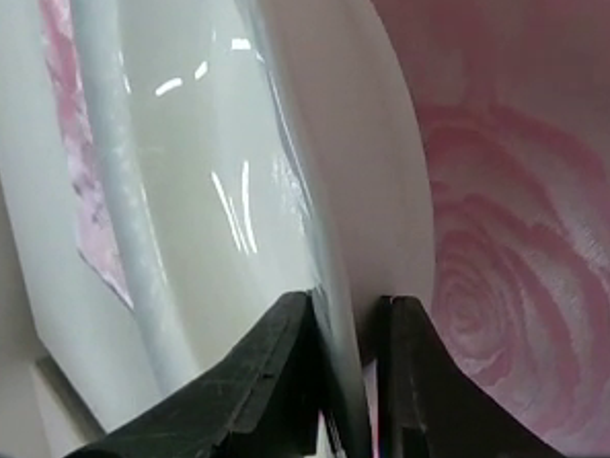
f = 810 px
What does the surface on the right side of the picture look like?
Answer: It is pink and white with a large rose pattern.
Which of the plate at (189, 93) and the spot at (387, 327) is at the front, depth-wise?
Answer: the spot at (387, 327)
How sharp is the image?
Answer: Somewhat soft and blurry
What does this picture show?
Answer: A close-up of dark gripper fingers at the rim of a glossy white dish, with a pink rose-patterned surface beside it.
